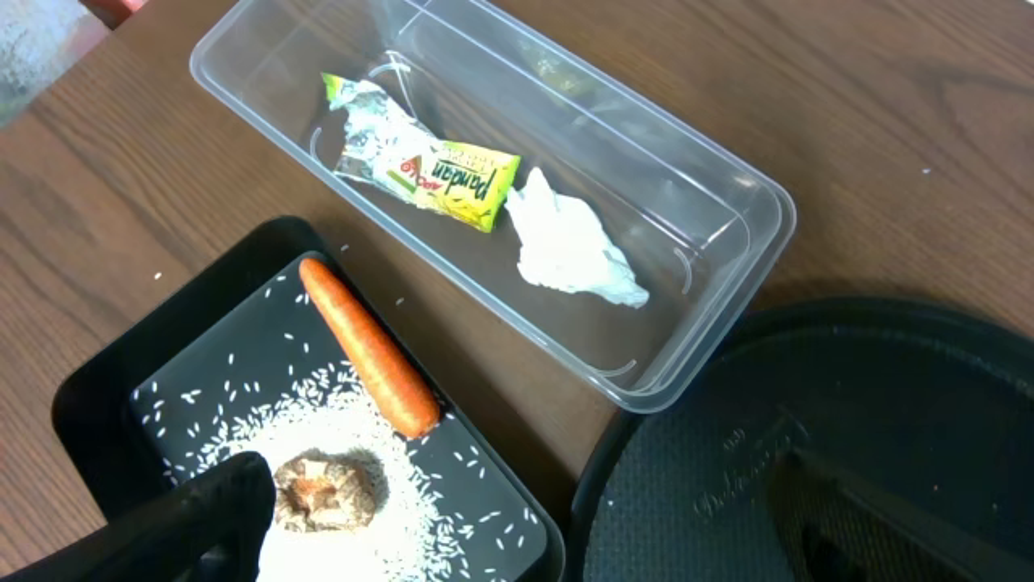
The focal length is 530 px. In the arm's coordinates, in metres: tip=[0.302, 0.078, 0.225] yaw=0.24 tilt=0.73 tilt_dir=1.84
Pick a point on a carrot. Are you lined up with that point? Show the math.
Carrot: at (393, 382)
Going straight down, the gripper lands at: (527, 448)
Gap right in the image ≈ -0.080 m
Gap up in the image ≈ 0.037 m
Image right, in the arm's axes = (cos(yaw), sin(yaw)) = (cos(0.24), sin(0.24)) = (0.971, 0.238)
Image up, in the arm's axes = (-sin(yaw), cos(yaw)) = (-0.238, 0.971)
Move = gap right × image right + gap up × image up = -0.080 × (0.971, 0.238) + 0.037 × (-0.238, 0.971) = (-0.086, 0.017) m
Goal = tip + move = (0.302, 0.078) + (-0.086, 0.017) = (0.216, 0.095) m
Length of the move = √((-0.086)² + 0.017²) = 0.088 m
Lined up (within 0.02 m)? 0.088 ≥ 0.02, so no
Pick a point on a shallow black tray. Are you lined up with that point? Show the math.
Shallow black tray: at (117, 450)
Going straight down, the gripper lands at: (527, 448)
Gap right in the image ≈ -0.258 m
Gap up in the image ≈ -0.005 m
Image right, in the arm's axes = (cos(yaw), sin(yaw)) = (cos(0.24), sin(0.24)) = (0.971, 0.238)
Image up, in the arm's axes = (-sin(yaw), cos(yaw)) = (-0.238, 0.971)
Move = gap right × image right + gap up × image up = -0.258 × (0.971, 0.238) + (-0.005) × (-0.238, 0.971) = (-0.249, -0.066) m
Goal = tip + move = (0.302, 0.078) + (-0.249, -0.066) = (0.053, 0.012) m
Length of the move = √((-0.249)² + (-0.066)²) = 0.258 m
Lined up (within 0.02 m)? 0.258 ≥ 0.02, so no
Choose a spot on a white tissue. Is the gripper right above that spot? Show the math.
White tissue: at (572, 261)
Going straight down, the gripper lands at: (527, 448)
Gap right in the image ≈ 0.026 m
Gap up in the image ≈ 0.109 m
Image right, in the arm's axes = (cos(yaw), sin(yaw)) = (cos(0.24), sin(0.24)) = (0.971, 0.238)
Image up, in the arm's axes = (-sin(yaw), cos(yaw)) = (-0.238, 0.971)
Move = gap right × image right + gap up × image up = 0.026 × (0.971, 0.238) + 0.109 × (-0.238, 0.971) = (-0.001, 0.112) m
Goal = tip + move = (0.302, 0.078) + (-0.001, 0.112) = (0.301, 0.190) m
Length of the move = √((-0.001)² + 0.112²) = 0.112 m
Lined up (within 0.02 m)? 0.112 ≥ 0.02, so no
